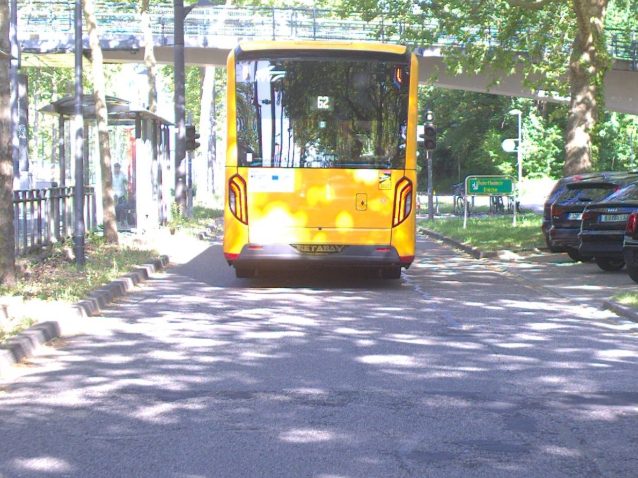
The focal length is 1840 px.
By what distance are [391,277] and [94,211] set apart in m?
9.80

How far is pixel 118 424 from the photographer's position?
37.3ft

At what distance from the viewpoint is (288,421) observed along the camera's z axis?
1142 centimetres

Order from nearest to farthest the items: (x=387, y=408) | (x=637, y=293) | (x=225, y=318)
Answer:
(x=387, y=408) < (x=225, y=318) < (x=637, y=293)

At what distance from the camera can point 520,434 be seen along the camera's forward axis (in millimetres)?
11013

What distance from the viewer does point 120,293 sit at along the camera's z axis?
70.4 feet

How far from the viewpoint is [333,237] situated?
23470 mm

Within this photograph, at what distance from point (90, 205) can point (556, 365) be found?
56.5ft

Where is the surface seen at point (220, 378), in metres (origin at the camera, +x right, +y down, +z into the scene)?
(-0.74, 1.04, 13.89)

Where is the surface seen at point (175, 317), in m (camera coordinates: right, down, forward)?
(-1.53, 0.84, 19.72)

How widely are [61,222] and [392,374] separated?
1425 centimetres

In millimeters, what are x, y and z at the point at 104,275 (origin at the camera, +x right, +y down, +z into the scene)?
(-2874, 489, 24739)

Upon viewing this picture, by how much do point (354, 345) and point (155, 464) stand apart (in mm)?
6911

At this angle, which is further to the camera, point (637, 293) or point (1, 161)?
point (637, 293)

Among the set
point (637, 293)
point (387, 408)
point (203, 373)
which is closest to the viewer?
point (387, 408)

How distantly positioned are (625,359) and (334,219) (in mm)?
8351

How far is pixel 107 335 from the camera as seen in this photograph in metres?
17.3

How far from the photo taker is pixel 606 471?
9791 mm

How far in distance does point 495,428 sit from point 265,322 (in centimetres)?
804

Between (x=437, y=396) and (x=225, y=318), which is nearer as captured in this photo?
(x=437, y=396)

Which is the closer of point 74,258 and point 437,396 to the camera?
point 437,396

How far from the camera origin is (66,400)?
1250 centimetres

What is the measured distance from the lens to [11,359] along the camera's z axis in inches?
541
